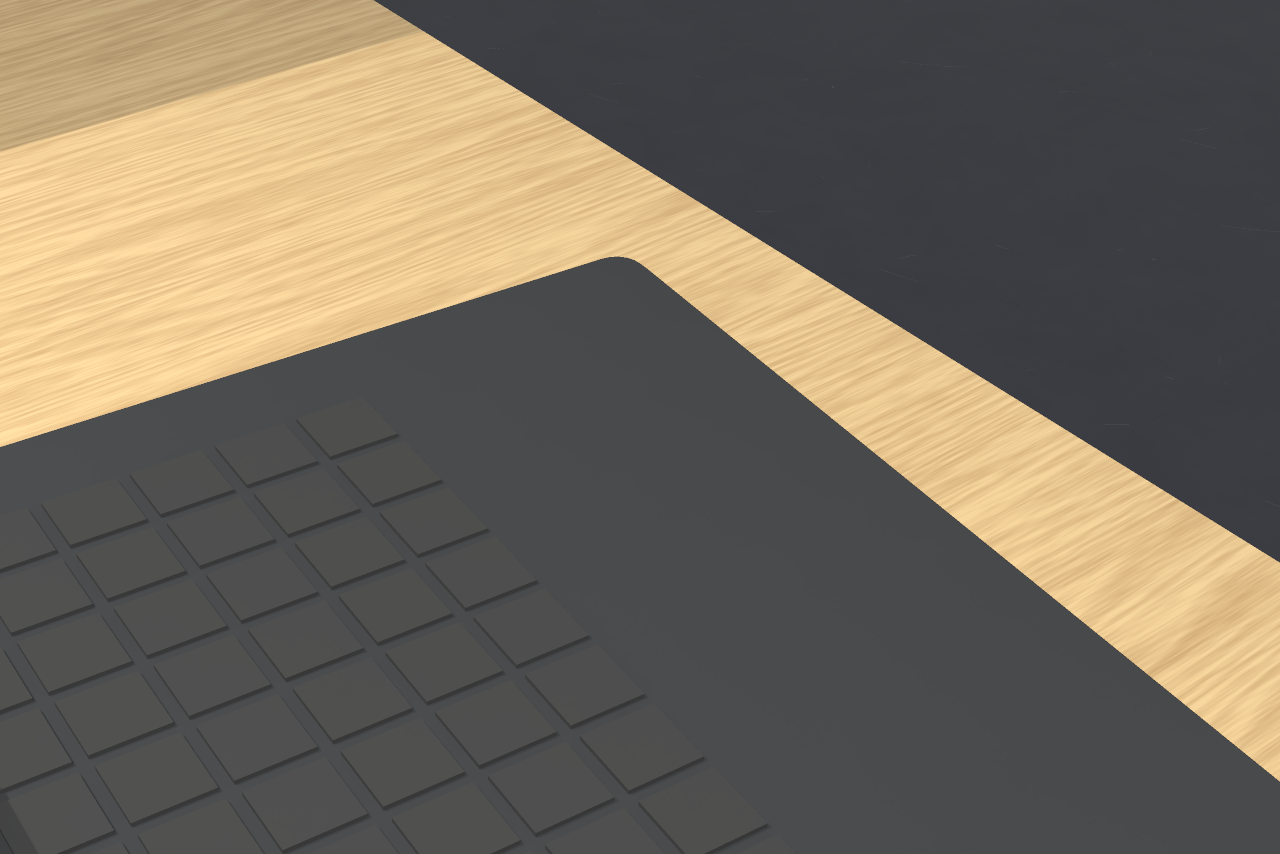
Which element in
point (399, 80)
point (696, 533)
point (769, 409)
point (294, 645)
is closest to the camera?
point (294, 645)

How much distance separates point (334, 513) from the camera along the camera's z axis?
42.7cm

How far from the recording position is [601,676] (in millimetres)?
390

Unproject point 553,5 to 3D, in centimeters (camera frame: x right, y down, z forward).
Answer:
(-8.7, -42.5, 212.5)

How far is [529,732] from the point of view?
37.8cm

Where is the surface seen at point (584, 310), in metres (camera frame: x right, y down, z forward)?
(-0.013, -0.027, 0.494)

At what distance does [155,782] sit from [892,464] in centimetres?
18.5

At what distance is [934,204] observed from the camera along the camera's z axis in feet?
5.973

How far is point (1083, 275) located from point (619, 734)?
4.644 ft

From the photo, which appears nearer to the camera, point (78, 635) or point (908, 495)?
point (78, 635)

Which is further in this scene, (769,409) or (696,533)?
(769,409)

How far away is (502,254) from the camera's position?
54.1 centimetres

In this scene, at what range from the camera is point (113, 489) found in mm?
431

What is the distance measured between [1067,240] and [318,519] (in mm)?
1429

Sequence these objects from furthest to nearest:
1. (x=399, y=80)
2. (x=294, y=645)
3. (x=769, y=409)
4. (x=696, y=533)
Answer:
1. (x=399, y=80)
2. (x=769, y=409)
3. (x=696, y=533)
4. (x=294, y=645)

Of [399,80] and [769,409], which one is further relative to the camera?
[399,80]

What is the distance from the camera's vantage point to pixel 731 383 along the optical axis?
47.2 centimetres

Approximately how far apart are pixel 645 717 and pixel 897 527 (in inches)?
3.09

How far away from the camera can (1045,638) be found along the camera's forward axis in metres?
0.405

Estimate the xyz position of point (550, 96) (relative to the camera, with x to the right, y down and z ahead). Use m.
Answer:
(-0.083, -0.308, 1.962)

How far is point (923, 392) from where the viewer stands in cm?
49.7

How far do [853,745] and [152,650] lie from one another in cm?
13.1

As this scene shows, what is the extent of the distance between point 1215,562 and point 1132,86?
164.9 centimetres
